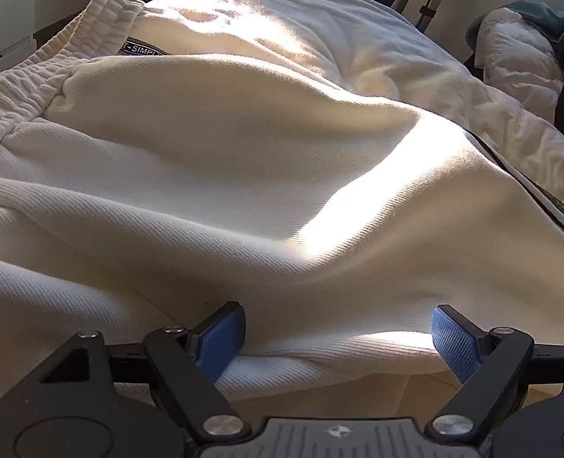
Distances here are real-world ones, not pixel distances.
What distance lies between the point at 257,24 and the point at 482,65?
920 mm

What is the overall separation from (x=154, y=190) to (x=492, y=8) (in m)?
1.497

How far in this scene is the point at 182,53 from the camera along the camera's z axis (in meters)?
0.258

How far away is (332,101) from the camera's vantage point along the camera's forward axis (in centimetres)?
21.9

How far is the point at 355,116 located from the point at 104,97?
0.145 meters

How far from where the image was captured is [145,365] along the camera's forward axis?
93 mm

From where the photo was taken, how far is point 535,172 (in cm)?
38.5

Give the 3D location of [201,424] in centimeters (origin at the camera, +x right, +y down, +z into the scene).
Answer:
(-1.6, 3.6, 6.5)

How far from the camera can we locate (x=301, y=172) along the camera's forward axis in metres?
0.207

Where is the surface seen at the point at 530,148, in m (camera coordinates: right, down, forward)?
(0.300, -0.099, 0.401)

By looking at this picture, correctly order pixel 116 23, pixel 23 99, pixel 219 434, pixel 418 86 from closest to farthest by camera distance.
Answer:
pixel 219 434 → pixel 23 99 → pixel 116 23 → pixel 418 86

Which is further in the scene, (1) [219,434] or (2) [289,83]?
(2) [289,83]

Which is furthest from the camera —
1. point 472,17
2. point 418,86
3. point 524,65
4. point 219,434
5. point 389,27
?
point 472,17

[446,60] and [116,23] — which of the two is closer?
[116,23]

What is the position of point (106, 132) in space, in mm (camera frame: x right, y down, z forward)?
(-96, -51, 192)

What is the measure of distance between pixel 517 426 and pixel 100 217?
135 millimetres

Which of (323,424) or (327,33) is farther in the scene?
(327,33)

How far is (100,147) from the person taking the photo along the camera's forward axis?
0.182 m

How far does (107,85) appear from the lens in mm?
191

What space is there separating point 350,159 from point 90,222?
0.142 meters

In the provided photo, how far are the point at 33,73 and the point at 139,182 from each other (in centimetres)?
10.9

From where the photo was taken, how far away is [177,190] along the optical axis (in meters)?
0.188

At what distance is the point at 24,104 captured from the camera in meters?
0.175
